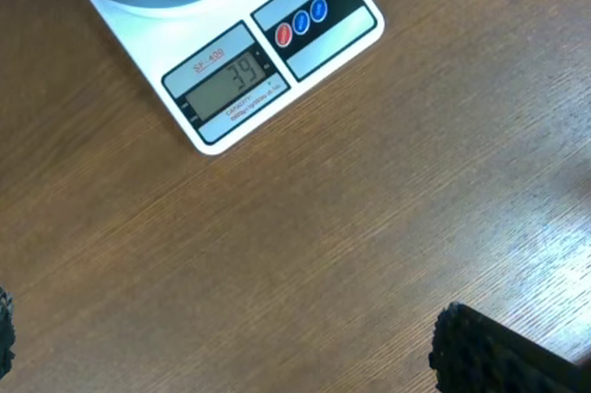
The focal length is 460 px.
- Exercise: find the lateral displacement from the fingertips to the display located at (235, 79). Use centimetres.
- Looks like 0.3 cm to the right.
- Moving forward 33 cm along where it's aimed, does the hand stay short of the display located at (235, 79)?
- nope
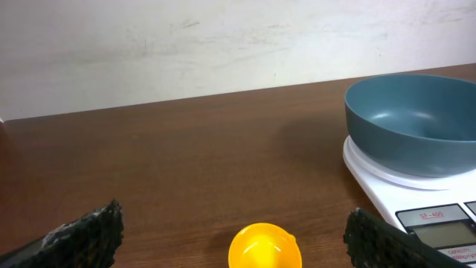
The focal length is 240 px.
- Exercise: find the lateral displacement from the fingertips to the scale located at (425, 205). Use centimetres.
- Looks like 19.8 cm to the right.
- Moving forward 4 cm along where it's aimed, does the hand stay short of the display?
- yep
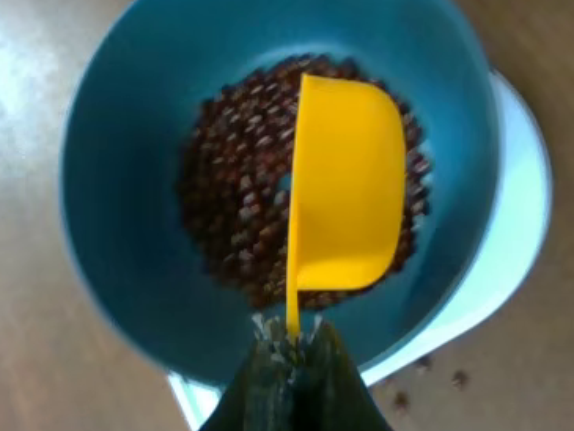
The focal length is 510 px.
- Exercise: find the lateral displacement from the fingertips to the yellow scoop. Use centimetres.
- Looks like 1.2 cm to the right.
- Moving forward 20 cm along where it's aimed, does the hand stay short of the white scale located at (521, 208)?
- nope
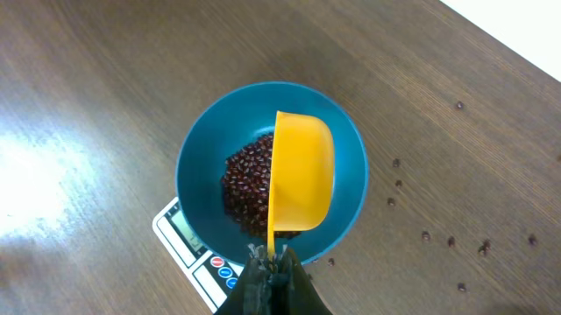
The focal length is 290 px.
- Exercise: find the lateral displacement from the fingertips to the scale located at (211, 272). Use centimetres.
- Looks like 7.4 cm to the left.
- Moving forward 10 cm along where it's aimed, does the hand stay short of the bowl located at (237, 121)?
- yep
